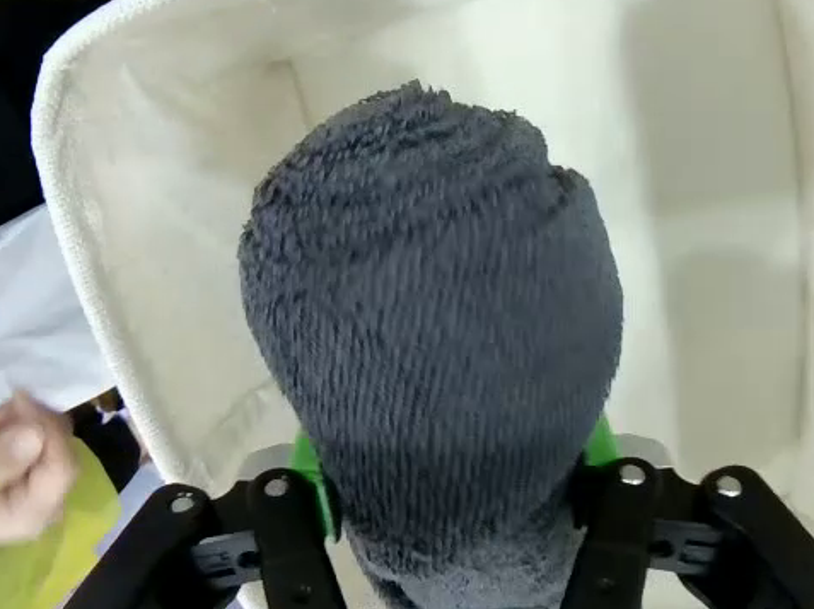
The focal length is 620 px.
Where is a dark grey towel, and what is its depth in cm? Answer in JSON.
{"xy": [427, 307], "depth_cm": 9.8}
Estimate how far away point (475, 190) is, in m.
0.10
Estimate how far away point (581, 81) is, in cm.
22.7
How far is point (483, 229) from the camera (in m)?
0.10
